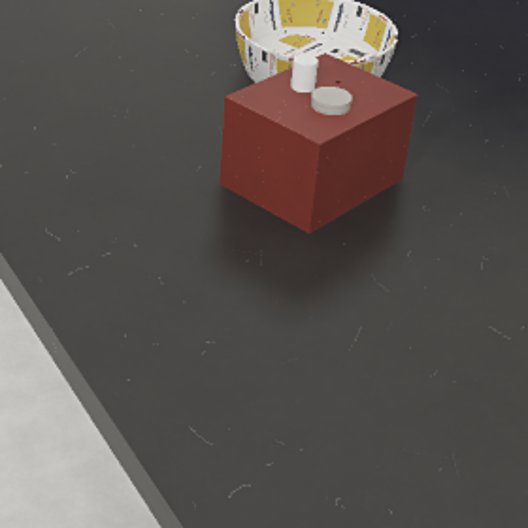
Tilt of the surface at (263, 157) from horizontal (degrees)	90
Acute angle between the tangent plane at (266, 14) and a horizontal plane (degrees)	77
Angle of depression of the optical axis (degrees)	36
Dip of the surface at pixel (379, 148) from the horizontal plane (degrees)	90
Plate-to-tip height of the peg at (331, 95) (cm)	0.8
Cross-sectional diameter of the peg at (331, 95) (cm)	2.9
